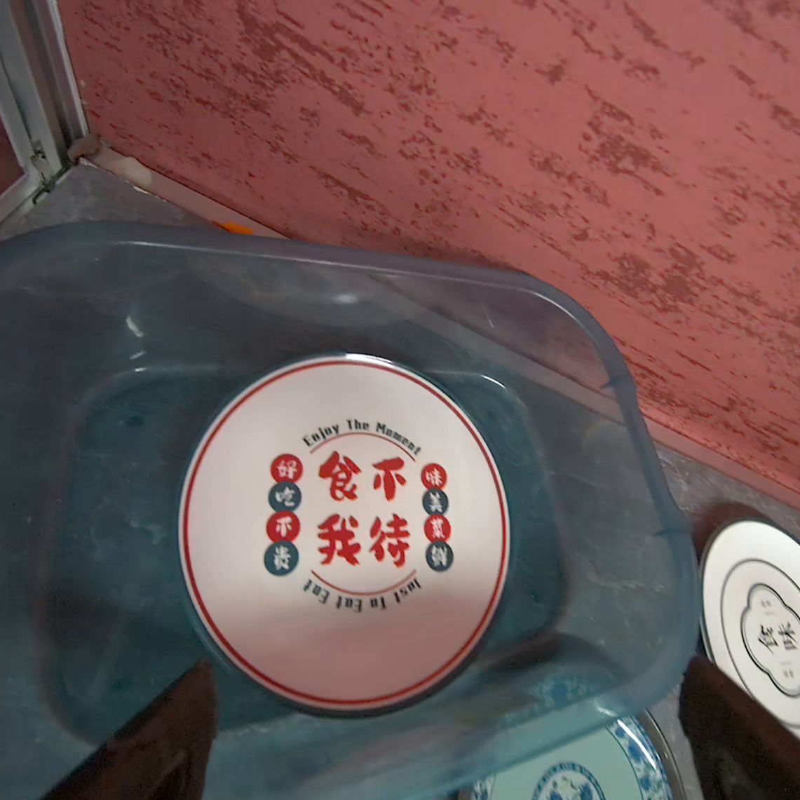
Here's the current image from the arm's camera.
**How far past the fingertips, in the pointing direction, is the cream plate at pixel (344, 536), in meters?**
0.160 meters.

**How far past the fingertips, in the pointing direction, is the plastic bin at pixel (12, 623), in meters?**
0.095 meters.

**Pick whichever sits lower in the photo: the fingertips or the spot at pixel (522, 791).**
The spot at pixel (522, 791).

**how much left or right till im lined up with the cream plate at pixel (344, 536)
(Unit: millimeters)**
Left by 59 millimeters.

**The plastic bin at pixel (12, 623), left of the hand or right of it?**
Left.

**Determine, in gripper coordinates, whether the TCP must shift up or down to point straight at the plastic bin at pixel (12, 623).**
Down.

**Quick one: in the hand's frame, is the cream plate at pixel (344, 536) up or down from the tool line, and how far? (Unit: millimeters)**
Down by 95 millimeters.

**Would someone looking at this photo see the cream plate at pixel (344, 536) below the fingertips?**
No.

